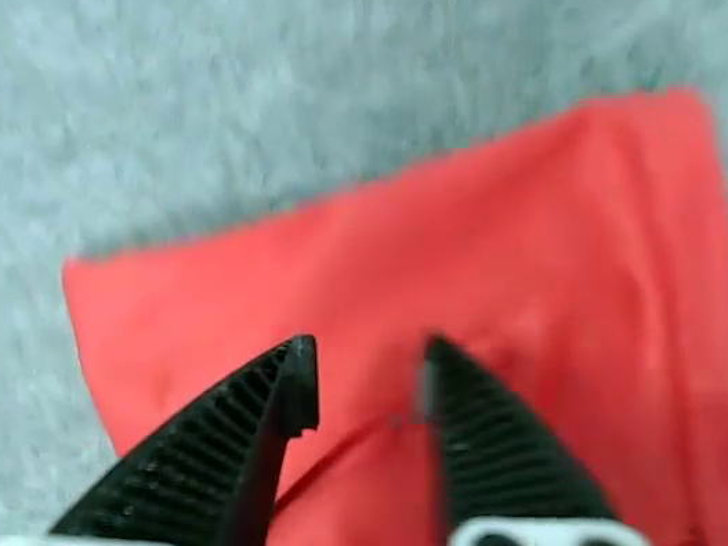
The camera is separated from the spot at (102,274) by 17.9 centimeters.
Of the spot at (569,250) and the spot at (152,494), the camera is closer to the spot at (152,494).
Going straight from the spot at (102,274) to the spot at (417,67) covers 10.9 centimeters.
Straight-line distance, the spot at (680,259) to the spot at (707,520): 6.6 centimeters.
